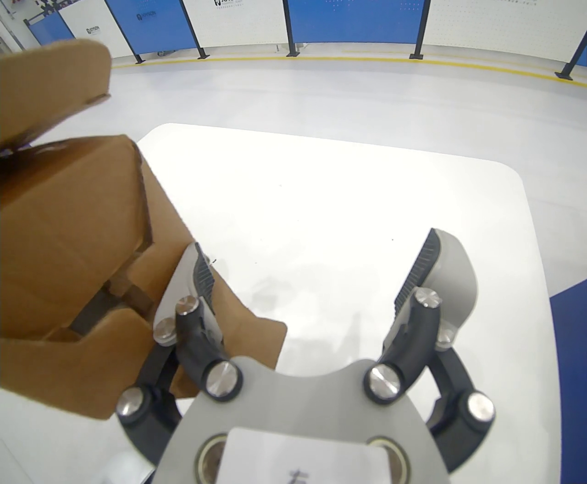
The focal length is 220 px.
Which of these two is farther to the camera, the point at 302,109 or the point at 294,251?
the point at 302,109

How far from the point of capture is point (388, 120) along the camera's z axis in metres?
1.778

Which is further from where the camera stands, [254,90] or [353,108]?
[254,90]

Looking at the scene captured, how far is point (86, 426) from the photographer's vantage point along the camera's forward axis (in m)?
0.258

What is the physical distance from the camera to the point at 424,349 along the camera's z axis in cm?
6.2

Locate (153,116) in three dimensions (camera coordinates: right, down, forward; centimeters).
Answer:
(-164.5, -129.7, 238.9)

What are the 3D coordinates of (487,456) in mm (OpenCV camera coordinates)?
(203, 245, 210)

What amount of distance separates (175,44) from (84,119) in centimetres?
206.8

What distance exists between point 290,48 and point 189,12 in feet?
5.463

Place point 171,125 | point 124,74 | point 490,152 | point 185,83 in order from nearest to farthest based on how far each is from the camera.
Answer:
point 171,125 → point 490,152 → point 185,83 → point 124,74

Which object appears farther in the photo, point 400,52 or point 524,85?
point 400,52

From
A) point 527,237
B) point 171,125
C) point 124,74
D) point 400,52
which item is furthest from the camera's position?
point 124,74

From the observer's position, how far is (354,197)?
442 mm

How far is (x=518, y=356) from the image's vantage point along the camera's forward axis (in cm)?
26.0

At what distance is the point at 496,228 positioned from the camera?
36.9 centimetres

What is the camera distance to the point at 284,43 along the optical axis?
2938mm

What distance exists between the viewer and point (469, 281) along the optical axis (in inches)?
2.92

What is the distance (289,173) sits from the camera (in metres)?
0.503

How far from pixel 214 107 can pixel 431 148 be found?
2.124 meters

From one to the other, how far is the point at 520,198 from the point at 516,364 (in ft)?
0.997

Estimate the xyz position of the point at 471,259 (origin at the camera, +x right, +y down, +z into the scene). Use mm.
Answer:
(271, 44, 342)

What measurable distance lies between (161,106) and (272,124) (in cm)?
160.2

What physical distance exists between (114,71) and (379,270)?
5850 millimetres
